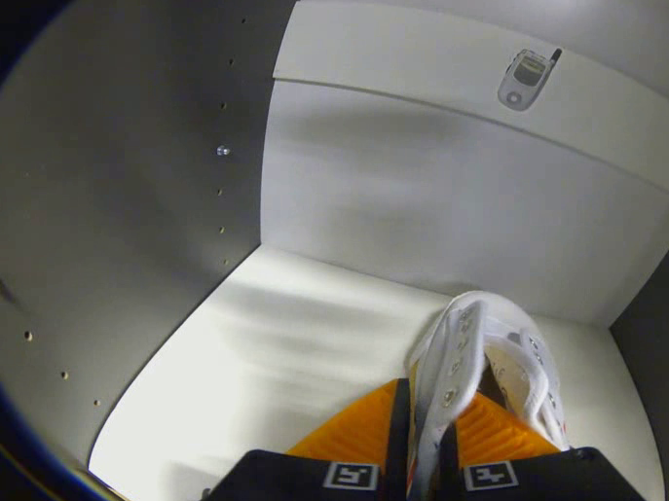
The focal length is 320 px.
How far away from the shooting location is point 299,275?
0.796 feet

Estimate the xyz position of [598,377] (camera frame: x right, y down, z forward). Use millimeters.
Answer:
(186, 115, 159)

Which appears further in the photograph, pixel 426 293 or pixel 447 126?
pixel 426 293

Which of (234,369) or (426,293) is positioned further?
(426,293)

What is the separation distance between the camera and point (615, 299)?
0.190 metres

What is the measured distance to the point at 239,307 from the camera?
0.208 m

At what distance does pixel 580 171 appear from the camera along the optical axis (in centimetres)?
15.3

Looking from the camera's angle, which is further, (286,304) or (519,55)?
(286,304)

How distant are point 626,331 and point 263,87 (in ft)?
1.188

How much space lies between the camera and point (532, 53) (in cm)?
12.6

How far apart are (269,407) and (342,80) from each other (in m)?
0.218

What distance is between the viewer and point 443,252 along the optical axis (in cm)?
21.9

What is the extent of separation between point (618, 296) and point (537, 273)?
90 mm

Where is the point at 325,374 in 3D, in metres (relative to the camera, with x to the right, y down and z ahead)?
(-0.009, 0.078, 0.167)

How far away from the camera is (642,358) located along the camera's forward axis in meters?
0.149

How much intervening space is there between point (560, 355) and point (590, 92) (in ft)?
0.714

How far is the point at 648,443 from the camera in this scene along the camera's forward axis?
93 mm
